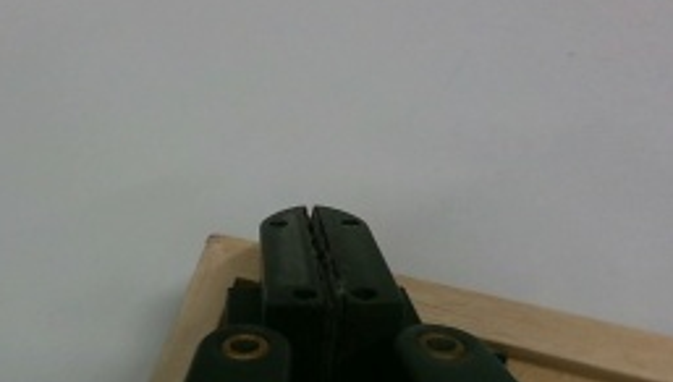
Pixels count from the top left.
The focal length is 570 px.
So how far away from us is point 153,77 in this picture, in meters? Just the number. 0.185
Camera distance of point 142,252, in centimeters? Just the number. 14.8
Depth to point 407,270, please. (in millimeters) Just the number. 145
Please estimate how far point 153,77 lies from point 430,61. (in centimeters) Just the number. 8.9
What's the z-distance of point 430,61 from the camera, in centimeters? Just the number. 18.7
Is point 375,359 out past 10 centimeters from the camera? Nope.
